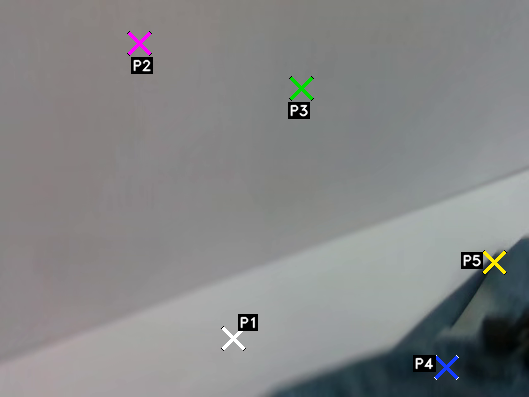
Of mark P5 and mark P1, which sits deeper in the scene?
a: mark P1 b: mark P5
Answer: b: mark P5
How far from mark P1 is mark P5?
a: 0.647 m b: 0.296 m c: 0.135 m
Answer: b: 0.296 m
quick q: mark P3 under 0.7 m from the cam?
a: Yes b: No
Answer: a: Yes
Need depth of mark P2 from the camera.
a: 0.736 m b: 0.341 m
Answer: b: 0.341 m
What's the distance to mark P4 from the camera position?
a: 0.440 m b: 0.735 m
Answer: a: 0.440 m
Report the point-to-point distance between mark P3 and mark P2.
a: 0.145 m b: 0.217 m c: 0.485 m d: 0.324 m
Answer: a: 0.145 m
